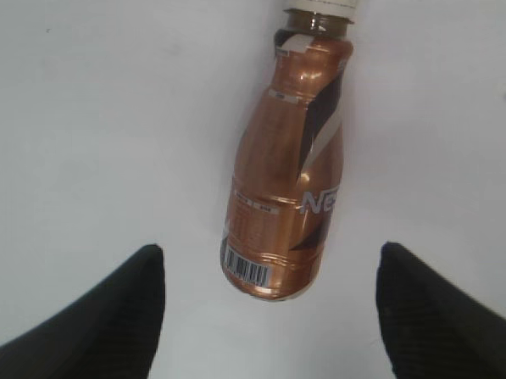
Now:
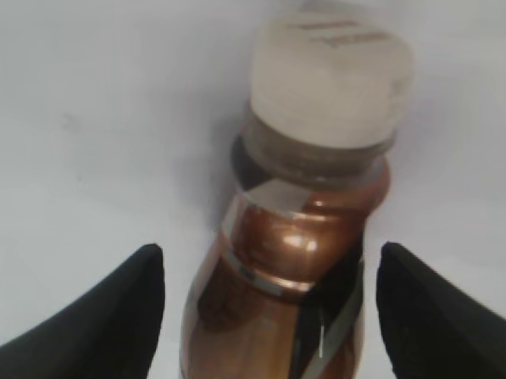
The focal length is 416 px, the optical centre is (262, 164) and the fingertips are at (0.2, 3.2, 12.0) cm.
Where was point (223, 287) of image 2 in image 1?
[265, 108]
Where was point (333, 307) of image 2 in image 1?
[325, 112]
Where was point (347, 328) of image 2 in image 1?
[332, 134]
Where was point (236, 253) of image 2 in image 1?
[274, 88]
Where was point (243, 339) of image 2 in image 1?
[275, 134]
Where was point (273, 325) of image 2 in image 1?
[292, 121]
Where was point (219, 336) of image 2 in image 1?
[262, 136]
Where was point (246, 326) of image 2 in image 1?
[278, 126]
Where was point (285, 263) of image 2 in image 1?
[300, 84]
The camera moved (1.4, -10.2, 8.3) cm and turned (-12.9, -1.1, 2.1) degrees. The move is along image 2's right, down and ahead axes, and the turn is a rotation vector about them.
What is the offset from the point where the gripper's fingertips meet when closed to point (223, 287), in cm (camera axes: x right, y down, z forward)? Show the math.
Match in image 1: (265, 108)
Lens distortion: small
Without the rotation = (265, 108) rotated by (12.9, 1.1, -2.1) degrees = (269, 8)
Parallax in y = 8 - 287 = -279 px
Pixels from centre = 8 - 164 = -156 px
Depth = (focal length * move down - pixels from centre * move ahead) / parallax = (416 * (-10.2) - (-156) * 8.3) / (-279) = (-4243.2 - (-1294.8)) / (-279) = -2948.4 / (-279) = 10.6 cm
Right of the camera = (x - centre x) * depth / focal length = (223 - 262) * 10.6 / 416 = -1.0 cm
Down from the camera = (y - centre y) * depth / focal length = (287 - 164) * 10.6 / 416 = 3.1 cm
Offset = (right, down, depth) - fingertips = (-1.0, 3.1, 10.6) - (0.2, 3.2, 12.0) = (-1.2, -0.1, -1.4) cm
Would closing now pinch that exact spot? yes
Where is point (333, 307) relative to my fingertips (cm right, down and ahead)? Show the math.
Match in image 1: (325, 112)
Lens distortion: small
Without the rotation = (325, 112) rotated by (12.9, 1.1, -2.1) degrees = (333, 9)
Parallax in y = 9 - 307 = -298 px
Pixels from centre = 9 - 164 = -155 px
Depth = (focal length * move down - pixels from centre * move ahead) / parallax = (416 * (-10.2) - (-155) * 8.3) / (-298) = (-4243.2 - (-1286.5)) / (-298) = -2956.7 / (-298) = 9.9 cm
Right of the camera = (x - centre x) * depth / focal length = (333 - 262) * 9.9 / 416 = 1.7 cm
Down from the camera = (y - centre y) * depth / focal length = (307 - 164) * 9.9 / 416 = 3.4 cm
Offset = (right, down, depth) - fingertips = (1.7, 3.4, 9.9) - (0.2, 3.2, 12.0) = (1.5, 0.2, -2.1) cm
Would closing now pinch that exact spot? yes
